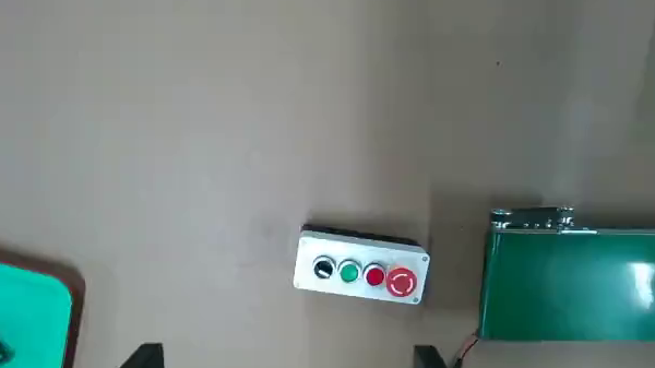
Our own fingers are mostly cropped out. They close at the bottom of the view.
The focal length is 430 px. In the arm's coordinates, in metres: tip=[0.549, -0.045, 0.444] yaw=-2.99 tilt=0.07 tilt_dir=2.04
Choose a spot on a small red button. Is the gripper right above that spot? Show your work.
Small red button: pixel (401, 279)
Going straight down, the gripper lands at: (306, 189)
Offset right in the picture ≈ 0.121 m
Offset up in the picture ≈ -0.104 m
Picture right, in the arm's axes = (cos(yaw), sin(yaw)) = (cos(-2.99), sin(-2.99)) = (-0.989, -0.151)
Picture up, in the arm's axes = (-sin(yaw), cos(yaw)) = (0.151, -0.989)
Move = offset right × picture right + offset up × picture up = 0.121 × (-0.989, -0.151) + (-0.104) × (0.151, -0.989) = (-0.135, 0.085) m
New position = tip + move = (0.549, -0.045) + (-0.135, 0.085) = (0.414, 0.040) m
Length of the move = √((-0.135)² + 0.085²) = 0.160 m
Lined up (within 0.02 m)? 0.160 ≥ 0.02, so no
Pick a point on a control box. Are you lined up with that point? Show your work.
Control box: pixel (340, 262)
Going straight down, the gripper lands at: (306, 189)
Offset right in the picture ≈ 0.043 m
Offset up in the picture ≈ -0.087 m
Picture right, in the arm's axes = (cos(yaw), sin(yaw)) = (cos(-2.99), sin(-2.99)) = (-0.989, -0.151)
Picture up, in the arm's axes = (-sin(yaw), cos(yaw)) = (0.151, -0.989)
Move = offset right × picture right + offset up × picture up = 0.043 × (-0.989, -0.151) + (-0.087) × (0.151, -0.989) = (-0.056, 0.080) m
New position = tip + move = (0.549, -0.045) + (-0.056, 0.080) = (0.493, 0.035) m
Length of the move = √((-0.056)² + 0.080²) = 0.098 m
Lined up (within 0.02 m)? 0.098 ≥ 0.02, so no
